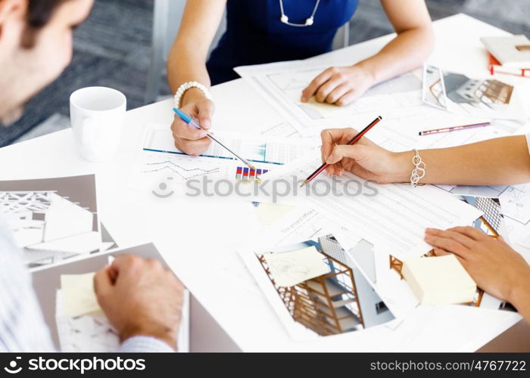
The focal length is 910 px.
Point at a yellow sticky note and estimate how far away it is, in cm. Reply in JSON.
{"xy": [438, 280], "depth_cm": 110.7}
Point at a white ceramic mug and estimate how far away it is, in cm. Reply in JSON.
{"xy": [97, 121], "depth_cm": 119.6}
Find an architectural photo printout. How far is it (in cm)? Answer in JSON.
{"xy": [316, 288], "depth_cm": 109.0}
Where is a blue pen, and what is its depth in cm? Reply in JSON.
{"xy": [198, 127], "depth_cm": 126.6}
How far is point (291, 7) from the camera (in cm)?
159.3
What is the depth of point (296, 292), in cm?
108.2
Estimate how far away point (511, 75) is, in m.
1.57
